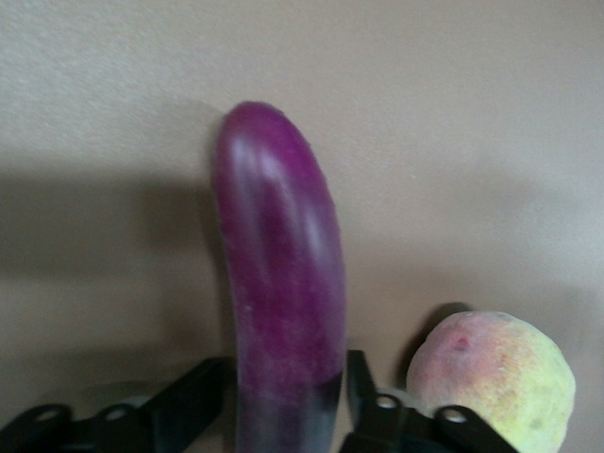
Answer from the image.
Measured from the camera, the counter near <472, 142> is 8 in away.
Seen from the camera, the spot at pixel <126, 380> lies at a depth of 5 in.
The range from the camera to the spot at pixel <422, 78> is 7 in.
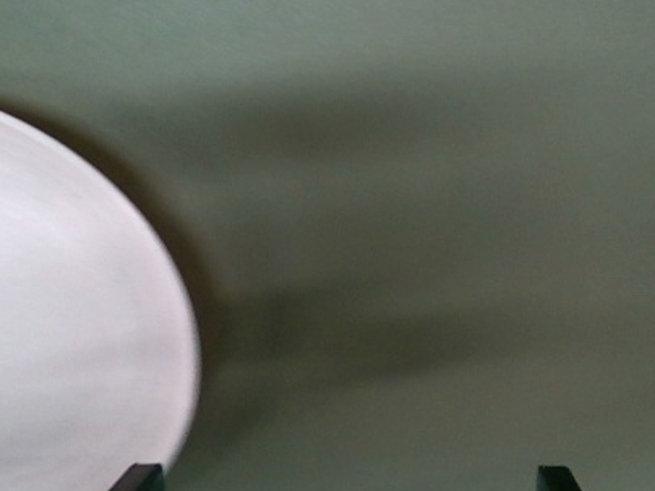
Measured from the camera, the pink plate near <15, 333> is 10 in away.
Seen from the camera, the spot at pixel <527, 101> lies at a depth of 10 in.
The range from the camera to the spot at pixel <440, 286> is 11 in.
